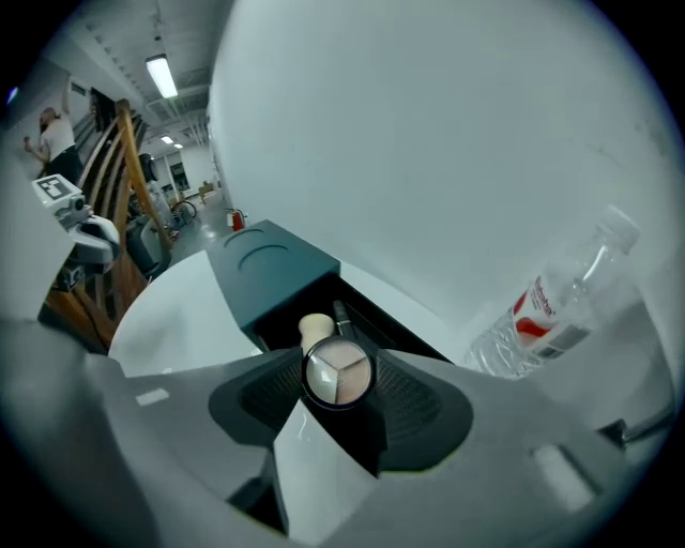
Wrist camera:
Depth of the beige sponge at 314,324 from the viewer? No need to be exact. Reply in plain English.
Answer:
The beige sponge at 314,324 appears at a camera distance of 0.18 metres.
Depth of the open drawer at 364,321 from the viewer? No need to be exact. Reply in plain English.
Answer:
The camera is separated from the open drawer at 364,321 by 0.22 metres.
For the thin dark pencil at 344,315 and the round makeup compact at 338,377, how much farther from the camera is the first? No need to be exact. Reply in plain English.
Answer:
The additional distance from the camera to the thin dark pencil at 344,315, beyond the round makeup compact at 338,377, is 0.11 metres.
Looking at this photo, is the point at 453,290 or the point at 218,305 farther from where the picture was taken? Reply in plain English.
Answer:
Of the point at 453,290 and the point at 218,305, the one with the larger depth is the point at 218,305.
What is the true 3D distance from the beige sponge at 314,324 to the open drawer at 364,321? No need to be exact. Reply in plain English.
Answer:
A string stretched from the beige sponge at 314,324 to the open drawer at 364,321 would measure 0.07 metres.
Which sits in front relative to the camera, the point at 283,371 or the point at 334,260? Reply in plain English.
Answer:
In the depth comparison of the point at 283,371 and the point at 334,260, the closer one is the point at 283,371.
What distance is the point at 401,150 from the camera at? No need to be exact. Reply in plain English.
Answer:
From the lens, the point at 401,150 is about 0.16 metres away.
